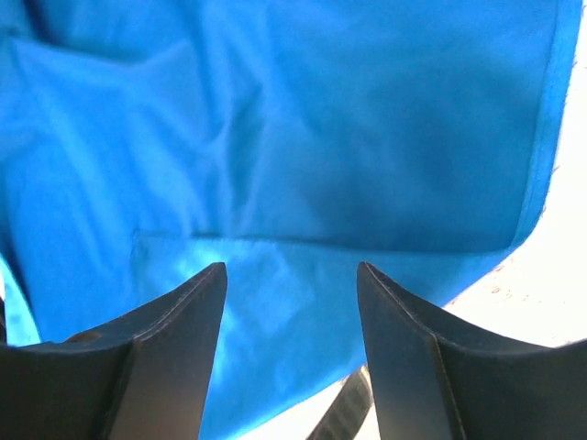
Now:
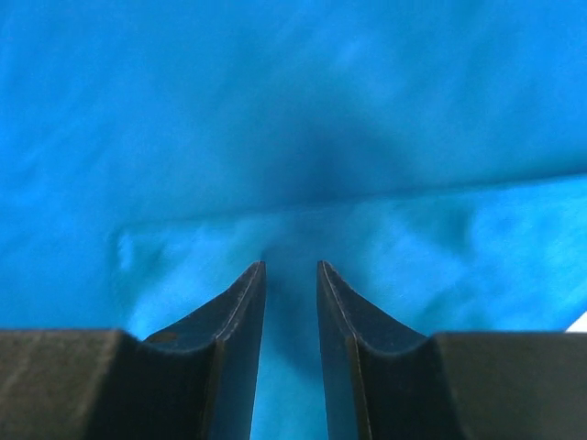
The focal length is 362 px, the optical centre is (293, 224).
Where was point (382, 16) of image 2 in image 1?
out of view
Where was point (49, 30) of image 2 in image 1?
out of view
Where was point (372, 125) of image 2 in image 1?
out of view
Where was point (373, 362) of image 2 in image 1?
on the gripper
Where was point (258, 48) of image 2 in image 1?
out of view
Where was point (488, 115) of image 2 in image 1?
out of view
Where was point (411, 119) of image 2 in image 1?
out of view
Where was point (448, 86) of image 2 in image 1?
out of view
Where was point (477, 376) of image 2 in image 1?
on the gripper
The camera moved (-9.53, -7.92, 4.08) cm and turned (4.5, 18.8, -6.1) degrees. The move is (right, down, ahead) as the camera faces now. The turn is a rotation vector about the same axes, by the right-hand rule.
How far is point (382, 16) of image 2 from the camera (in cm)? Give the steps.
In image 1: out of view, so can't triangulate
Depth ~ 14.2 cm
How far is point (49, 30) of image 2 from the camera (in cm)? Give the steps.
In image 1: out of view, so can't triangulate
Depth ~ 16.6 cm
